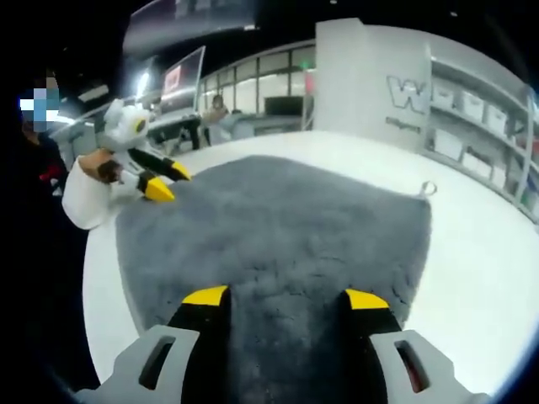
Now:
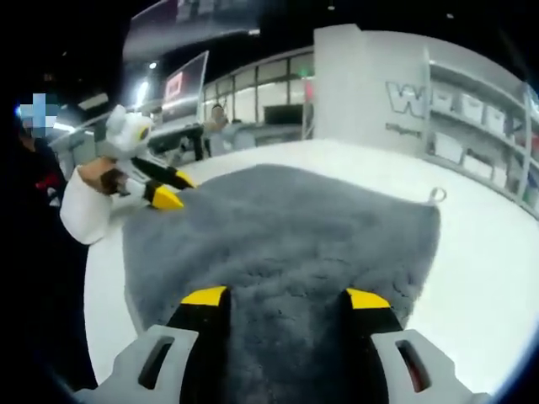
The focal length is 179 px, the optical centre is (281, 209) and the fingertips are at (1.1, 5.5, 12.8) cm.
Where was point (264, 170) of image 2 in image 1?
[257, 161]
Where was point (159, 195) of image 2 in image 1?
[152, 187]
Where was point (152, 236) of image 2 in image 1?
[146, 228]
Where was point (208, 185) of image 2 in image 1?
[202, 176]
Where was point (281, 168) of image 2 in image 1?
[274, 160]
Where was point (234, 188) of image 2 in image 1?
[228, 179]
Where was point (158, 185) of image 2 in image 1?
[152, 177]
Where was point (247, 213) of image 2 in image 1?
[241, 206]
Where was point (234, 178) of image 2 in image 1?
[228, 169]
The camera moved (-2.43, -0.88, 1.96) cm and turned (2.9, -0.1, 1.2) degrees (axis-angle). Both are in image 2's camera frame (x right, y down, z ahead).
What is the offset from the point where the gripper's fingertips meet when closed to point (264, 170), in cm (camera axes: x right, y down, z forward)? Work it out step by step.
Same point in image 1: (257, 161)
Lens distortion: small
Without the rotation = (257, 161) rotated by (-2.9, 0.1, -1.2) degrees = (257, 171)
Parallax in x = 257 - 264 = -7 px, too small to triangulate
Estimated depth ~ 34.6 cm
Right of the camera ~ -3.4 cm
Down from the camera ~ -7.8 cm
From the fingertips = (right, down, depth) - fingertips = (-3.4, -7.8, 34.6) - (1.1, 5.5, 12.8) = (-4.5, -13.3, 21.8) cm
If I closed now, would that point be between the fingertips? no
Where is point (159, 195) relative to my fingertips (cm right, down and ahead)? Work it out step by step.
Same point in image 1: (152, 187)
Lens distortion: too large to triangulate
Estimated depth ~ 21.2 cm
Right of the camera ~ -17.4 cm
Down from the camera ~ -2.0 cm
From the fingertips = (right, down, depth) - fingertips = (-17.4, -2.0, 21.2) - (1.1, 5.5, 12.8) = (-18.5, -7.5, 8.4) cm
If I closed now, would that point be between the fingertips? no
